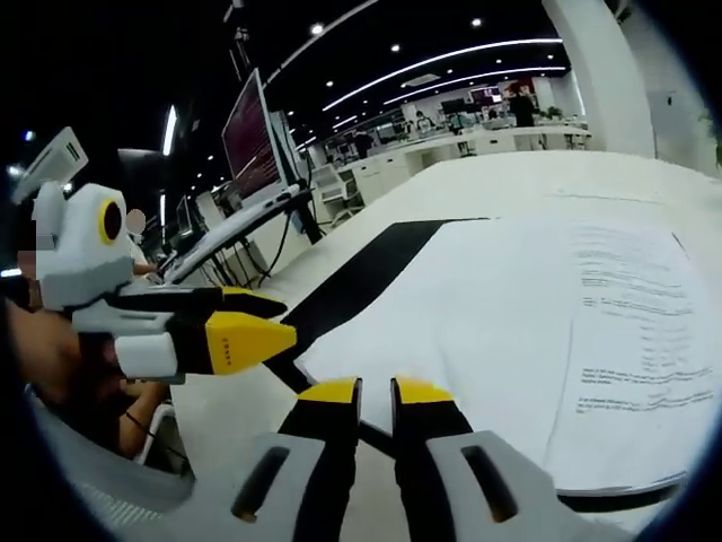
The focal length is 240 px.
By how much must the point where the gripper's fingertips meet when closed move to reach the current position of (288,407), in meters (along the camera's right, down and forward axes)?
(-0.070, 0.043, 0.039)

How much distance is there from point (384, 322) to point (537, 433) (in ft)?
0.509

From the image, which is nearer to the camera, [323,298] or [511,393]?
[511,393]

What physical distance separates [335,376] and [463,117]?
5.752 m

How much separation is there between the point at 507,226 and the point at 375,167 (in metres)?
2.494

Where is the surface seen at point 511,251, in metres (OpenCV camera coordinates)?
(0.148, -0.027, 0.219)

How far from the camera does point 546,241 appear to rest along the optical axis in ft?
0.670

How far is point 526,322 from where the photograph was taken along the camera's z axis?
0.463ft

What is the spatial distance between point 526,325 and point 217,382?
1.024 ft

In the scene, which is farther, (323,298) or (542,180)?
(542,180)

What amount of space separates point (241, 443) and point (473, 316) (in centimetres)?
21.6

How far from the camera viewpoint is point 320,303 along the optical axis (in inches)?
11.20

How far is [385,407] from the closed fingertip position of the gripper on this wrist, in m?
0.024

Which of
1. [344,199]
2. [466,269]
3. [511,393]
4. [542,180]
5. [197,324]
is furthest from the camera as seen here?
[344,199]

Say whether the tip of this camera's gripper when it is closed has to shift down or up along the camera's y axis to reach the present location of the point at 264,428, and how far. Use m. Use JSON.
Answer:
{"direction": "down", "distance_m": 0.060}

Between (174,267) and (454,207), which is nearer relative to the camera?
(174,267)

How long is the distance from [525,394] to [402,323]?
4.64 inches

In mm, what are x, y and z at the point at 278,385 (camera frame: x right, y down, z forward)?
(-84, 98, 189)

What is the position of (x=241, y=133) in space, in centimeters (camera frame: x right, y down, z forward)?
(-27.9, -31.2, 39.4)

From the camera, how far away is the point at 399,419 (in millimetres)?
73

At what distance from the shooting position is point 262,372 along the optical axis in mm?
211

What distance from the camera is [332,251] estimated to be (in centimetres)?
42.4

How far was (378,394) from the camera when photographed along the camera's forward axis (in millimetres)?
146

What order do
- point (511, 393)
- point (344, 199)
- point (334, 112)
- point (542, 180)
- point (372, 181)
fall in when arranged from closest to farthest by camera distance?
1. point (511, 393)
2. point (542, 180)
3. point (372, 181)
4. point (344, 199)
5. point (334, 112)

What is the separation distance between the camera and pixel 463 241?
0.278 metres

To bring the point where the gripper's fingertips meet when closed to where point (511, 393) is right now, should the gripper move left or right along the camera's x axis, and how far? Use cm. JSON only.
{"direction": "right", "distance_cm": 7.6}

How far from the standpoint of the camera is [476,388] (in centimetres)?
11.9
